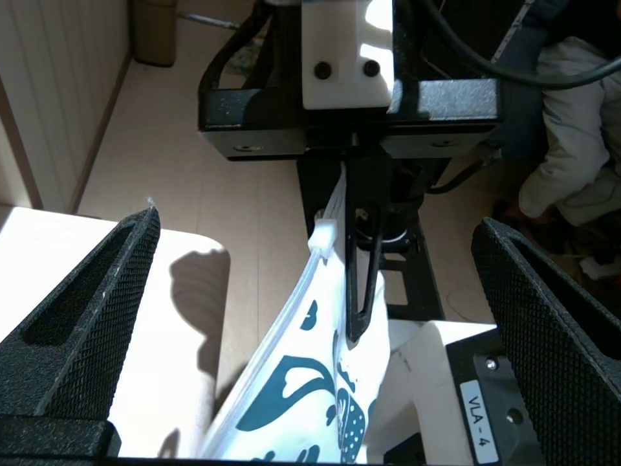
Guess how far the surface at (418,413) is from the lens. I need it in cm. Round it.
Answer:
28cm
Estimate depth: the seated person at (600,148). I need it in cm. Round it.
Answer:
133cm
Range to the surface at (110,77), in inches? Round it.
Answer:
59in
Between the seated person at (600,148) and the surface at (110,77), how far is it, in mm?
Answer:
1651mm
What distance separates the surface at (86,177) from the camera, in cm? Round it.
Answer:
134cm
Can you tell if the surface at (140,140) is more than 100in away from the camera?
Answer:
no
